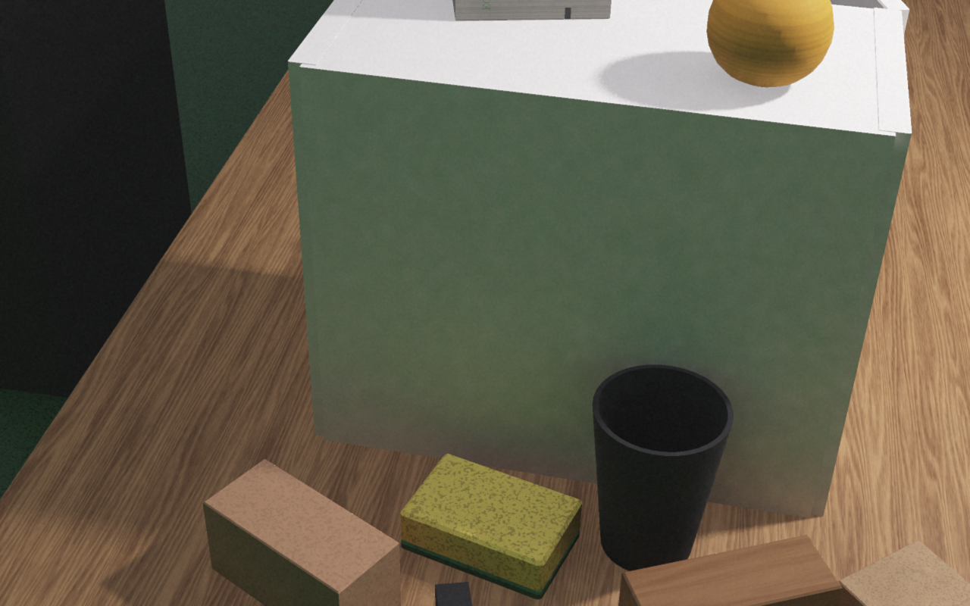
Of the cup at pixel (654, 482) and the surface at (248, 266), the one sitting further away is the surface at (248, 266).
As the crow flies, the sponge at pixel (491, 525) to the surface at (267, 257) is 354 mm.
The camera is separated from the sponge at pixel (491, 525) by 768 mm.
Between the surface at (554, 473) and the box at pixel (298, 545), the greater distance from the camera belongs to the surface at (554, 473).
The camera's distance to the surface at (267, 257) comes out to 1035 mm.
